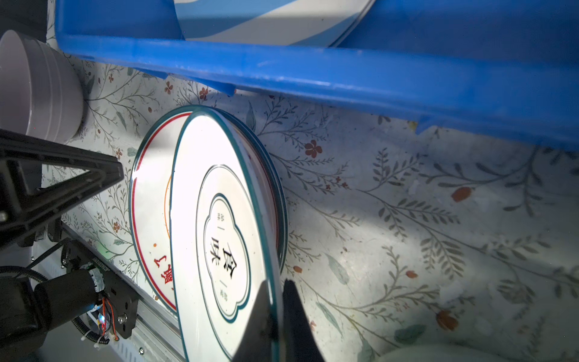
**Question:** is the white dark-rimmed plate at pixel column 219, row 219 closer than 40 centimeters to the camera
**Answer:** yes

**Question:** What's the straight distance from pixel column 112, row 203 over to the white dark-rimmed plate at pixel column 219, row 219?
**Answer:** 258 millimeters

